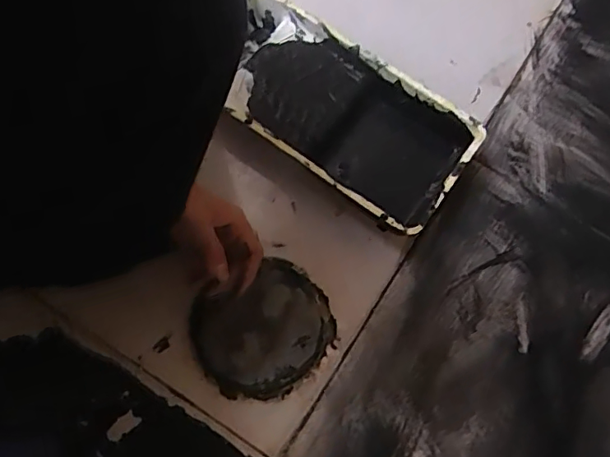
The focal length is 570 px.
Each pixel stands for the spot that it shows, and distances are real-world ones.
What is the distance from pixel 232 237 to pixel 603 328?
42.6 centimetres

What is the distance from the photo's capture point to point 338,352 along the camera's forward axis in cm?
61.5

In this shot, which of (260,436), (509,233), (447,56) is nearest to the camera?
(260,436)

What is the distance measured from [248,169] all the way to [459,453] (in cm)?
38.4

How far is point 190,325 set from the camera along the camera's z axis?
0.613 m

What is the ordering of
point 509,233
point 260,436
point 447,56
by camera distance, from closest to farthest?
point 260,436
point 509,233
point 447,56

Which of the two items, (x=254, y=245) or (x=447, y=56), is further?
(x=447, y=56)

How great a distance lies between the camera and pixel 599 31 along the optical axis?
78.8 cm

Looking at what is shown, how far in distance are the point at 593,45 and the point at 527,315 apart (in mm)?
393

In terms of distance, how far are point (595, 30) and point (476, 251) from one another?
1.274 feet

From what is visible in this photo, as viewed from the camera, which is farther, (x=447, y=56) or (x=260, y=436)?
(x=447, y=56)

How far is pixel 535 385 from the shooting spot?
1.997 ft

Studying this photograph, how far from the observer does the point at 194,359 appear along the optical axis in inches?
23.89

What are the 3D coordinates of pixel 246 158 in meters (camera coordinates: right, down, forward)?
(-0.069, -0.083, 0.667)

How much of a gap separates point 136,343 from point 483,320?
1.252ft

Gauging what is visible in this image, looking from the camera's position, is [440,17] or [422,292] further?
[440,17]

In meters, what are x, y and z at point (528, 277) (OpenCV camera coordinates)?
(0.256, 0.056, 0.648)

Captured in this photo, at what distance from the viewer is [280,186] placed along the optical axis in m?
0.668

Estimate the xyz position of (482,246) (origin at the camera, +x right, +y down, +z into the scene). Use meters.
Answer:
(0.209, 0.021, 0.664)

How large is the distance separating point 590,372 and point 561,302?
0.079 m

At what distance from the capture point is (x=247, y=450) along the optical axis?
1.906 feet

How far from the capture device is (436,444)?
58.5 centimetres

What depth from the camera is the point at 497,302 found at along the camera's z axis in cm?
64.3
